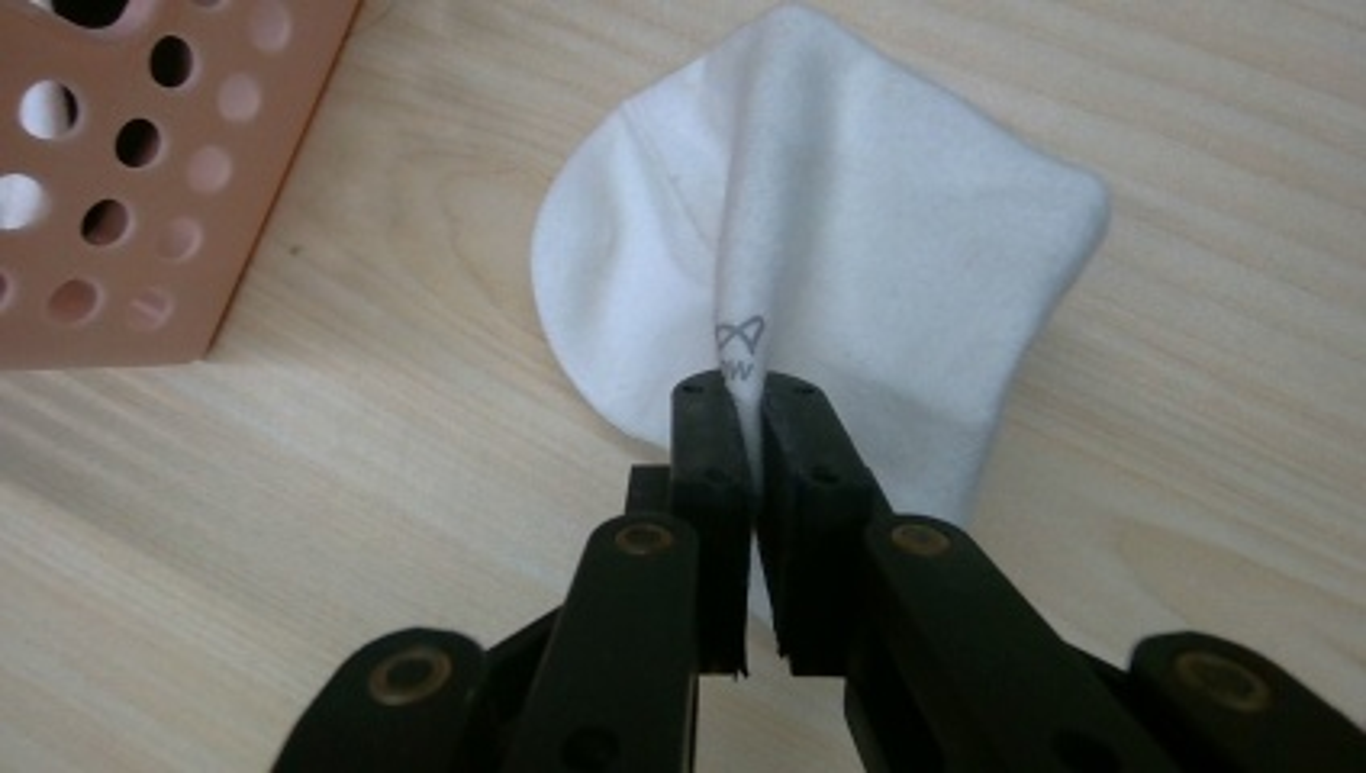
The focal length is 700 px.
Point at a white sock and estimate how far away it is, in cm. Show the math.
Pixel: (803, 227)
Endpoints: (576, 152), (1015, 362)
Apparent size = √((1015 - 576)² + (362 - 152)²) = 487 px
True size ≈ 8.8 cm
Distance = focal length × true size / apparent size = 700 × 8.8 / 487 = 12.6 cm
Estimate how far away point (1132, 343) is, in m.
0.137
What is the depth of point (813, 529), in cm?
7.7
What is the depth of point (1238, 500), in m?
0.135
